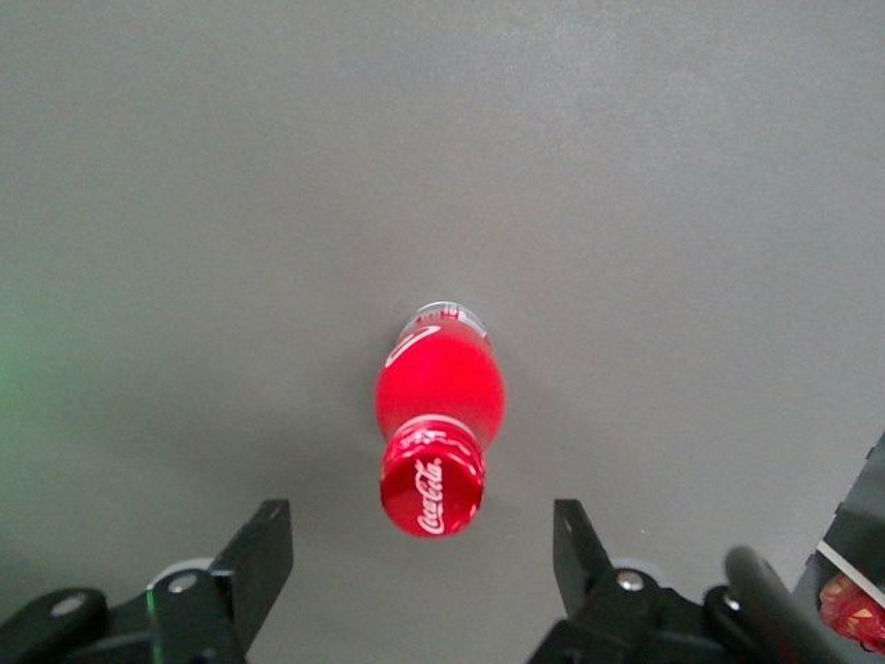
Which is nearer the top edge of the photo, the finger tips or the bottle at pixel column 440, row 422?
The bottle at pixel column 440, row 422 is closer to the top edge than the finger tips.

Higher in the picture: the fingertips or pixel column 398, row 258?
In the picture, pixel column 398, row 258 appears higher than the fingertips.

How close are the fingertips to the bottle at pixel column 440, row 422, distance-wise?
I'd put it at 1.2 inches.

